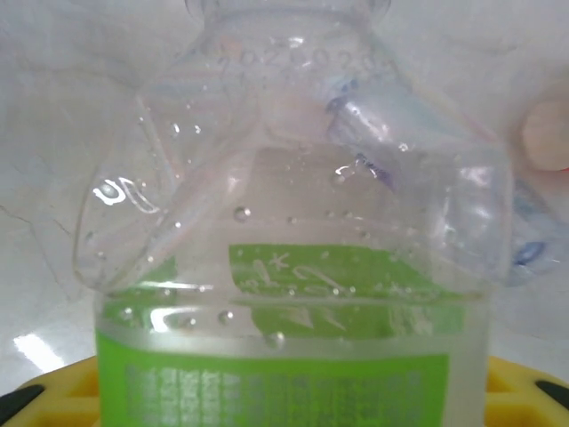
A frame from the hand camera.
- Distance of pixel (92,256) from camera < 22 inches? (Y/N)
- Y
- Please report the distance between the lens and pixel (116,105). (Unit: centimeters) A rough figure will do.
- 25 centimeters or so.
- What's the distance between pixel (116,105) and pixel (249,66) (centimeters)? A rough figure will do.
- Estimated: 10 centimeters.
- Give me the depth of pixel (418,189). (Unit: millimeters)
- About 249 millimeters.
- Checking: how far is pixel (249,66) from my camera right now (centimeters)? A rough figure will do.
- Roughly 26 centimeters from the viewpoint.
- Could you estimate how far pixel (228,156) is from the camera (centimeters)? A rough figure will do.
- Depth: 25 centimeters.
